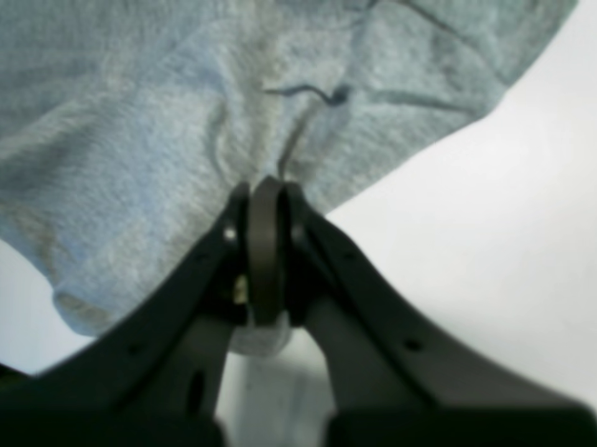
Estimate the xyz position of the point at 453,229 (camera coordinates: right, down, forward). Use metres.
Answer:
(0.048, 0.002, 0.109)

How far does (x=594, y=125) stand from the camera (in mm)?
98

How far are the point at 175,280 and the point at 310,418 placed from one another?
8.1cm

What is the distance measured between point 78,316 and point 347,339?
0.12 metres

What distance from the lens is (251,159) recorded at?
133 millimetres

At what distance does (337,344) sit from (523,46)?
0.331 feet

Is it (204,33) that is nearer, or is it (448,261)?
(448,261)

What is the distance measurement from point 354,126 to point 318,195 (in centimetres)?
2.6

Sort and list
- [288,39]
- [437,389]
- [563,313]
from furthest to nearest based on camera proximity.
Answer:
1. [288,39]
2. [563,313]
3. [437,389]

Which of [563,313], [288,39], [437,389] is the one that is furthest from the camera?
[288,39]

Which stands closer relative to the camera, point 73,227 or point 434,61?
point 434,61

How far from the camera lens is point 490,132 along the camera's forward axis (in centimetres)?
10.7

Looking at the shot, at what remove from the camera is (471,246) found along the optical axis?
10.7cm

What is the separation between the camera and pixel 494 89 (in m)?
0.11

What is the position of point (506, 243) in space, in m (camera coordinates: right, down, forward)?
(0.061, 0.006, 0.104)

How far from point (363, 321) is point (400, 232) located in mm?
56

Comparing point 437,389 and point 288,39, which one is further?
point 288,39

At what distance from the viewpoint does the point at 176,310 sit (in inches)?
2.61

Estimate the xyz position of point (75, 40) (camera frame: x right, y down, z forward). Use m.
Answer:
(-0.121, -0.100, 0.177)

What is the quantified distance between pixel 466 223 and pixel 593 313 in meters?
0.04

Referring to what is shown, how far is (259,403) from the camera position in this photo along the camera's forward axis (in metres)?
0.13

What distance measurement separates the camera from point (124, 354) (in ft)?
0.18

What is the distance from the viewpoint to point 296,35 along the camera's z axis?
5.15 inches
